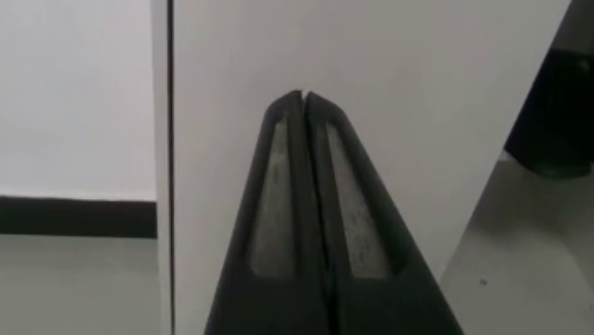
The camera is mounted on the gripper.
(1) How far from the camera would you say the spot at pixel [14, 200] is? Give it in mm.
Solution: 691 mm
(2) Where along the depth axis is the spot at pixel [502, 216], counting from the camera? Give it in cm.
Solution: 71.8 cm
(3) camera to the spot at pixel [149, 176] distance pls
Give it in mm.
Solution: 701 mm
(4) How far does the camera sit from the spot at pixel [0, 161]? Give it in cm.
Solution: 66.0 cm
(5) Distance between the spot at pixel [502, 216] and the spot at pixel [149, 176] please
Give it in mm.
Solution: 454 mm
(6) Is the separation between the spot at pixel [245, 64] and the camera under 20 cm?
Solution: no
